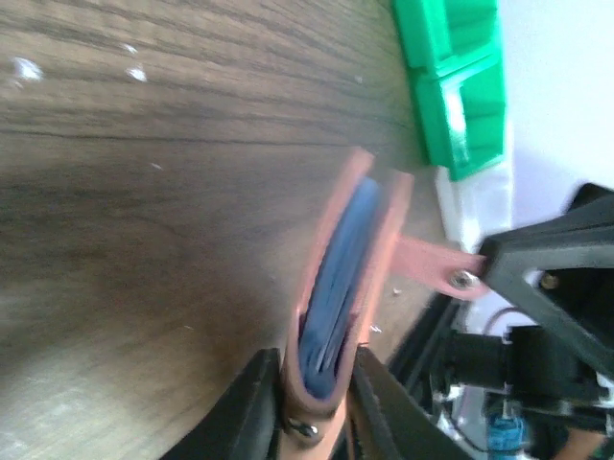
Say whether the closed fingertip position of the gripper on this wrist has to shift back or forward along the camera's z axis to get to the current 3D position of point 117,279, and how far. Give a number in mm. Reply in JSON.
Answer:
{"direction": "forward", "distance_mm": 19}

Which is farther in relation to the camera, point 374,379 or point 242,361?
point 242,361

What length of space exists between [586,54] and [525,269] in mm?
654

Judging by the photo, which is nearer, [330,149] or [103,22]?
[103,22]

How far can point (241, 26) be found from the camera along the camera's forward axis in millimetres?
168

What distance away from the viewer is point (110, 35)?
0.12 meters

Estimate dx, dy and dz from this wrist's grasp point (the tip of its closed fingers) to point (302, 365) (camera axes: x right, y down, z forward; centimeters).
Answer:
(-0.2, -0.6, -1.5)

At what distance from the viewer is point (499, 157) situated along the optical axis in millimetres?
429

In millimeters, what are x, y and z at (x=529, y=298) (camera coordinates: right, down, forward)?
(79, 24, 135)

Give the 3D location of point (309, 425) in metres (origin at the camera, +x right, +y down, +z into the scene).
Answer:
(0.000, 0.040, 0.078)

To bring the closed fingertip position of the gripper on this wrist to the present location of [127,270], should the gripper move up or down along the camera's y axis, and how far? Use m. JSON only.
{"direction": "up", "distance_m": 0.023}

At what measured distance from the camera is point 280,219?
0.19 meters

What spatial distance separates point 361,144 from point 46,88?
0.21m

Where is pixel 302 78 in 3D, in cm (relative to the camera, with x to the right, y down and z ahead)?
(-0.5, -8.7, 21.1)

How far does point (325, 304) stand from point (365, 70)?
25.1 centimetres

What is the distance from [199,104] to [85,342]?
0.09 meters

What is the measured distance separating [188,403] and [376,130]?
24.4 centimetres

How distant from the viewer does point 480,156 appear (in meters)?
0.43

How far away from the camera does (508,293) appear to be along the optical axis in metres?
0.13

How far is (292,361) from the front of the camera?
8.0 centimetres

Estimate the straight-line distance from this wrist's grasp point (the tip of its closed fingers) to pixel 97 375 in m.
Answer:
0.06

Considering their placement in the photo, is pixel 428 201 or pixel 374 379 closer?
pixel 374 379

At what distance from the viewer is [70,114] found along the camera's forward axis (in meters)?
0.10

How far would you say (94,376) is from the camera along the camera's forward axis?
0.352ft

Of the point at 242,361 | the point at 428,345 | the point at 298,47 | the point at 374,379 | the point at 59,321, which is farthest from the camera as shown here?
the point at 428,345

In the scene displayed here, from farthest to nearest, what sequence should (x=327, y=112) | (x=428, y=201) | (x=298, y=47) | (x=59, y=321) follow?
(x=428, y=201), (x=327, y=112), (x=298, y=47), (x=59, y=321)

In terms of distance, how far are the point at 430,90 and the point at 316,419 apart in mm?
384
